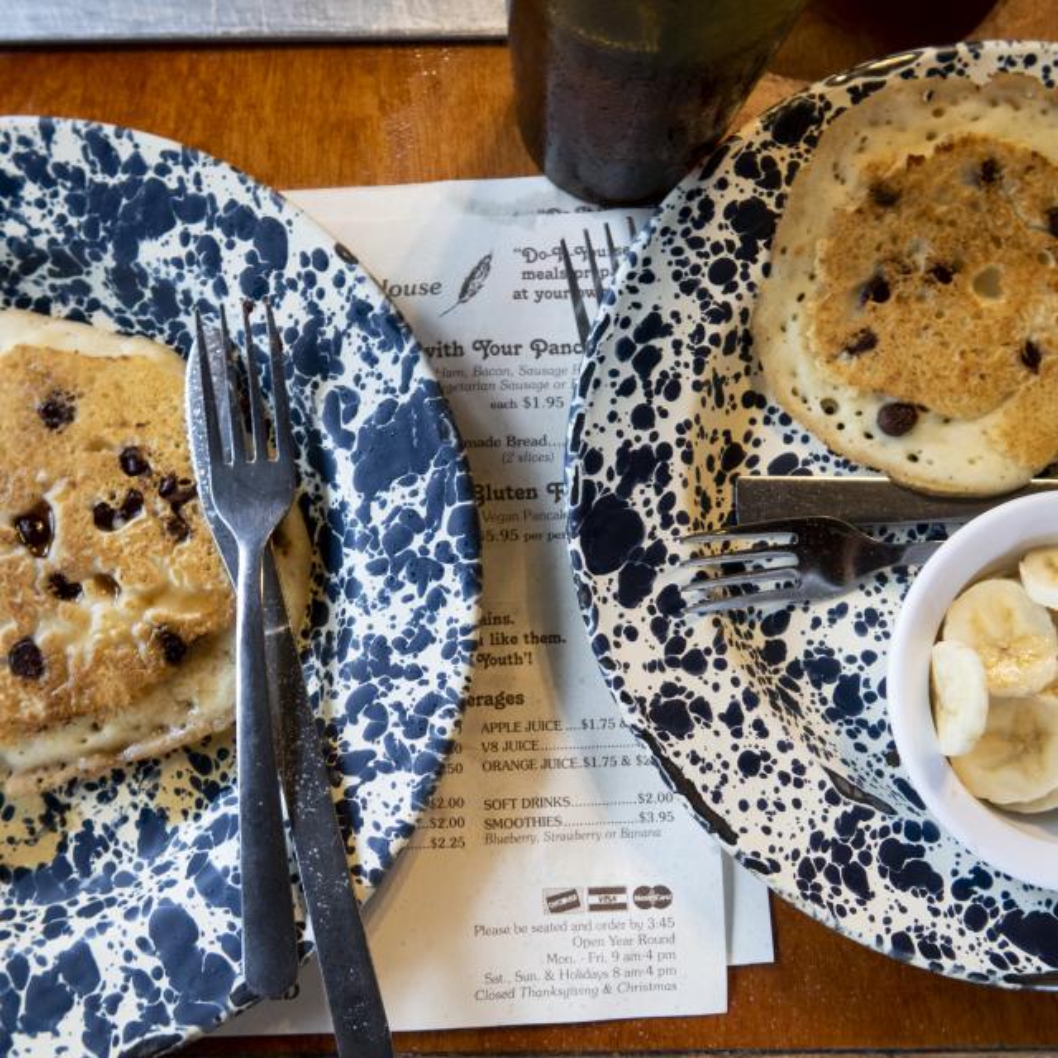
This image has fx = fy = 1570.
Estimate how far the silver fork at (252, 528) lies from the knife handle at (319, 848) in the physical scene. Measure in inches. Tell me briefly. Roughly 3.6 inches in a straight line.
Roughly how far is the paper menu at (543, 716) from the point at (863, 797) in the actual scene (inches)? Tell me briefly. Straight line: 3.8 inches.
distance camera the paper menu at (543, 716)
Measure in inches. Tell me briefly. Roughly 18.6 inches from the viewpoint.
